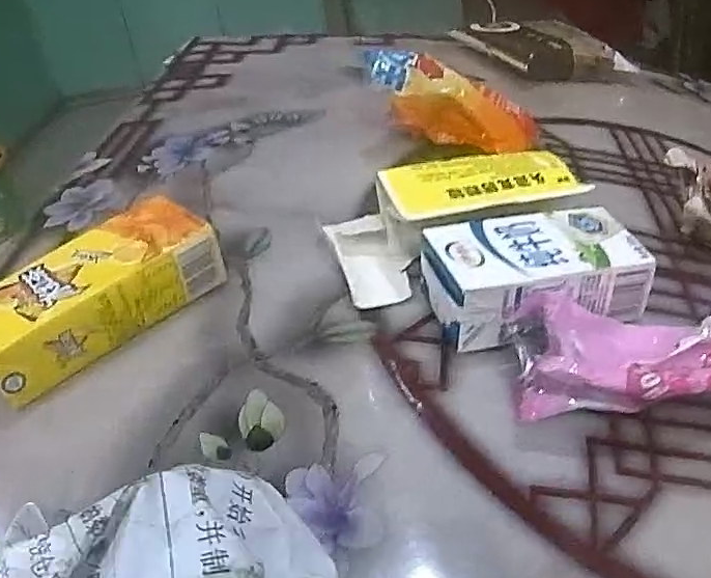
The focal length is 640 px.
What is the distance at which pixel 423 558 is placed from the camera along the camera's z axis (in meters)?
0.214

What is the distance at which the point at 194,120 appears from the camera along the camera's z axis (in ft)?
1.715

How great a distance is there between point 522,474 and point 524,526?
2.4 cm

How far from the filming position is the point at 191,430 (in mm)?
261

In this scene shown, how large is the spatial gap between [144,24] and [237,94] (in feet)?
7.429

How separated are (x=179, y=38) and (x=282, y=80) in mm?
2221

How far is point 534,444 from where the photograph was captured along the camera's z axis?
25.5 centimetres

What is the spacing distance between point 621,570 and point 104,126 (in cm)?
261.3

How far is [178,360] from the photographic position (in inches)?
11.61

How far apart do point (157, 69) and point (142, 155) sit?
2.396 m

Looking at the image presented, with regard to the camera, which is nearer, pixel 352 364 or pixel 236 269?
pixel 352 364

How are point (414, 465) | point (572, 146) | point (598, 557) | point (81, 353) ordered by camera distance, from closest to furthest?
point (598, 557)
point (414, 465)
point (81, 353)
point (572, 146)

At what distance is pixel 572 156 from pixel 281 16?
2.270 metres

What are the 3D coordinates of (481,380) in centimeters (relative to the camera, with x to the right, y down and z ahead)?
(5.7, 3.8, 28.3)

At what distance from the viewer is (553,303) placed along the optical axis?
0.858 feet

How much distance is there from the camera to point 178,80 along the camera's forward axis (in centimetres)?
60.9

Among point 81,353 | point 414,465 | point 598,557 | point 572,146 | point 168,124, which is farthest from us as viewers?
point 168,124

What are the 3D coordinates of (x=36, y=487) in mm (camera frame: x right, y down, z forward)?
(-135, 82, 237)

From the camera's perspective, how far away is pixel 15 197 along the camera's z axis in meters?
1.837

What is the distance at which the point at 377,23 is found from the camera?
3.877 ft

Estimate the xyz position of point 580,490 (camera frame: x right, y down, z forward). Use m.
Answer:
(0.094, 0.073, 0.238)

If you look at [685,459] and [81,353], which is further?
[81,353]

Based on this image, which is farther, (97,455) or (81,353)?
(81,353)
